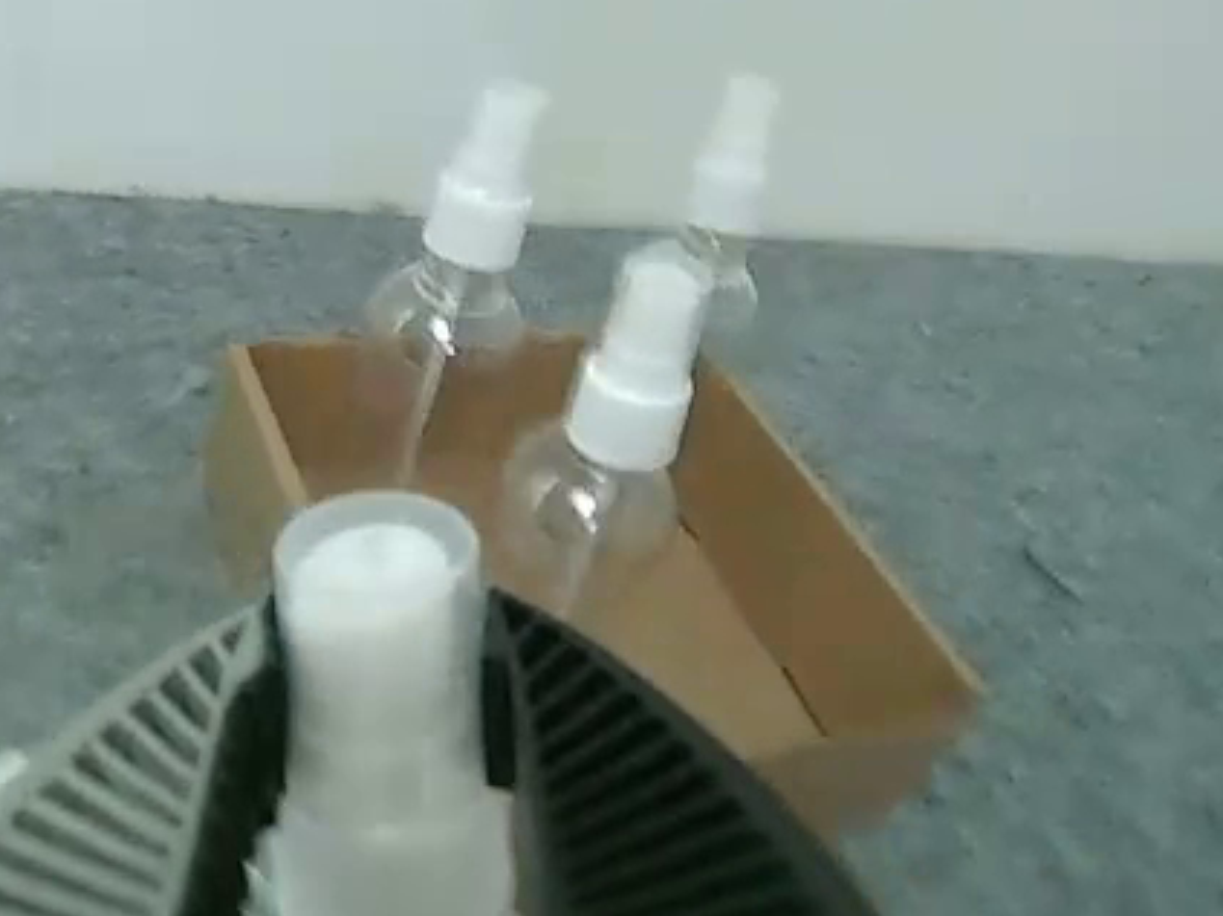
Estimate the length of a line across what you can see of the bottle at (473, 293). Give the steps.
Physical span ≈ 3.2 cm
Opposite edges: (414, 260), (525, 322)
Span in pixels = sqrt((525 - 414)^2 + (322 - 260)^2) = 127 px
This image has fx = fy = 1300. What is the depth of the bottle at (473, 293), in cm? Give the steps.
Distance from the camera = focal length * physical span / span in pixels = 1300 * 3.2 / 127 = 32.8 cm
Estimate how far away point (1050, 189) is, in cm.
63.1
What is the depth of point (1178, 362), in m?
0.58
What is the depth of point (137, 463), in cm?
37.2
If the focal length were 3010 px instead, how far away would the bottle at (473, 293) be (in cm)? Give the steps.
Distance from the camera = focal length * physical span / span in pixels = 3010 * 3.2 / 127 = 75.8 cm
